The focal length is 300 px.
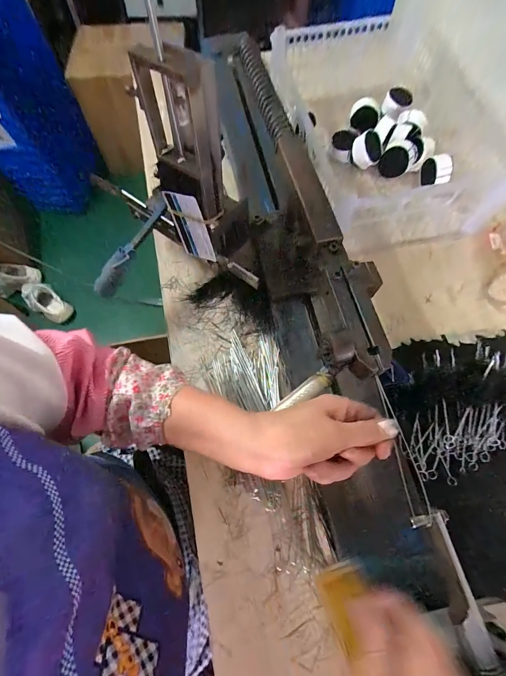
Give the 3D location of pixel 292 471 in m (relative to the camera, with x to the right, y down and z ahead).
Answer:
(0.032, 0.112, 0.241)

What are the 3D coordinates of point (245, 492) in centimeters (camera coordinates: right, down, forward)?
(-0.9, 19.8, 36.1)

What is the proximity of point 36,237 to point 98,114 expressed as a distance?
0.879 meters

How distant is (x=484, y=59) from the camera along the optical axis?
0.520m

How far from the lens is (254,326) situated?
46.0 centimetres

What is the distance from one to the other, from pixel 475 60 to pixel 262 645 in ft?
2.793

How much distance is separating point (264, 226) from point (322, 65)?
373mm

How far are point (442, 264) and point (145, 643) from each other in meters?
0.587

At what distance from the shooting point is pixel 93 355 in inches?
11.10

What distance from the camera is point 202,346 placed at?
1.485ft

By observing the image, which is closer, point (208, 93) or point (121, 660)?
point (121, 660)

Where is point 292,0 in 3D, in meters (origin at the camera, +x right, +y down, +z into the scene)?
(0.187, -1.609, 1.711)

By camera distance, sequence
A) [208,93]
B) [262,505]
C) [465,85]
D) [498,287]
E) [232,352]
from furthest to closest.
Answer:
[465,85]
[498,287]
[232,352]
[262,505]
[208,93]

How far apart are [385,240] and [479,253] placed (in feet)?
0.486

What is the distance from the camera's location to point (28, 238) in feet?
3.897

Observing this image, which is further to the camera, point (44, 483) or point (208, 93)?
point (208, 93)

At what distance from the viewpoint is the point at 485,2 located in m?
0.504

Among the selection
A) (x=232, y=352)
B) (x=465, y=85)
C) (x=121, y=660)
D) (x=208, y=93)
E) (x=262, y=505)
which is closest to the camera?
(x=121, y=660)

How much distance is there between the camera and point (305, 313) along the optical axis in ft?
1.429

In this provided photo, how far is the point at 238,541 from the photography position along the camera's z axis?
339 millimetres

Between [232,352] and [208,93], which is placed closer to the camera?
[208,93]

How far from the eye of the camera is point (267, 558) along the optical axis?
33.1cm

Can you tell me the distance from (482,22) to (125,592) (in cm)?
82.8
